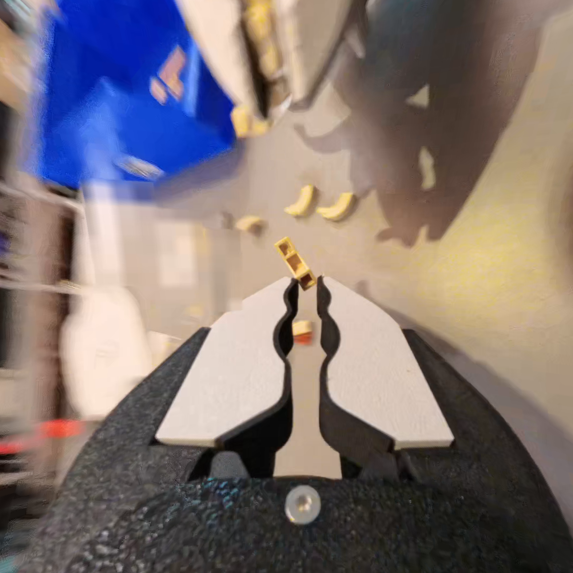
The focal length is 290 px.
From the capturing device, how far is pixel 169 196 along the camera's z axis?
36.9 centimetres

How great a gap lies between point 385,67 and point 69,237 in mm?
1817

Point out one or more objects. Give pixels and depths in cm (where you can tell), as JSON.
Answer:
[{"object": "small tan brick", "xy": [295, 263], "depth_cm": 14.1}, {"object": "blue bin", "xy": [128, 88]}]

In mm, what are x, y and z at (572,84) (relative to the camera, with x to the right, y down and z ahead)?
(124, -87, 123)

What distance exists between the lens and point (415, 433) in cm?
6.0

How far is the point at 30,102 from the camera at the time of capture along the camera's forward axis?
165.2cm

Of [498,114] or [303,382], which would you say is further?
[303,382]

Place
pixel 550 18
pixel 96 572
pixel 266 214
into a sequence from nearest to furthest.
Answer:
pixel 96 572, pixel 550 18, pixel 266 214

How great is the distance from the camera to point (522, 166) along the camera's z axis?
5.17 inches

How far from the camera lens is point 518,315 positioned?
0.124 m

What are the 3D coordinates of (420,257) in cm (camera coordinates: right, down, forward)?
(7.5, -1.5, 15.7)

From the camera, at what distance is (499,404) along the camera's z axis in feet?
0.404

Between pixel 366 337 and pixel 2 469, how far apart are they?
4991 millimetres

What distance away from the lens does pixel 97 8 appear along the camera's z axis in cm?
39.2

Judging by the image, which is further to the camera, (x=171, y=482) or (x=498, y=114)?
(x=498, y=114)

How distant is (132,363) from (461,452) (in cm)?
41.7

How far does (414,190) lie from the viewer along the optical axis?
0.542 feet
